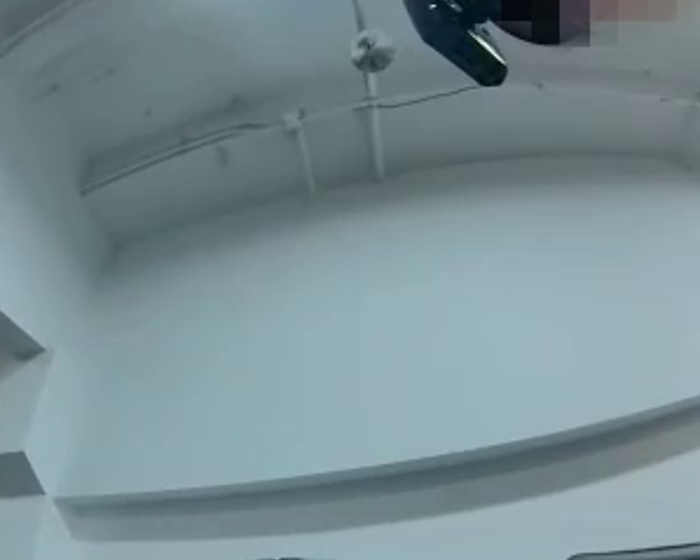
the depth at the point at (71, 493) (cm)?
84.7
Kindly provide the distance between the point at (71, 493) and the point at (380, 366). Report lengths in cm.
123.2
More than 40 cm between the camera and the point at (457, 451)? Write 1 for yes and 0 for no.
1
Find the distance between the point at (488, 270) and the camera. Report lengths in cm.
145.2
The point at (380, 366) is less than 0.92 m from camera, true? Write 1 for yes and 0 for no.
0
